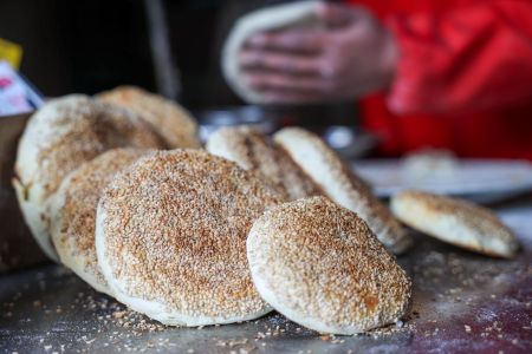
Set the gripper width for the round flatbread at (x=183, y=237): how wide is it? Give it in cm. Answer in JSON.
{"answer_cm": 12.0}

